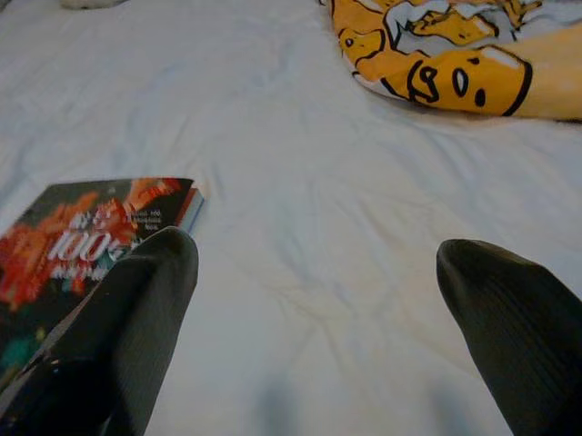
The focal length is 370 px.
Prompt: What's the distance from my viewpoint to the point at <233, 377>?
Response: Around 18.9 centimetres.

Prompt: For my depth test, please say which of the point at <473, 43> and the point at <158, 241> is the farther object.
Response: The point at <473, 43>.

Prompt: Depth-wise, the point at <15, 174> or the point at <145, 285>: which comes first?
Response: The point at <145, 285>.

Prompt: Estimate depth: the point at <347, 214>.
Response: Around 25.8 centimetres.

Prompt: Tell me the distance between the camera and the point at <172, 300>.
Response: Around 8.3 centimetres.

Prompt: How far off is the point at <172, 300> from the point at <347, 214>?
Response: Around 18.9 centimetres.

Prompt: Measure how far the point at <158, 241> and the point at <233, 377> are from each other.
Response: Around 12.7 centimetres.

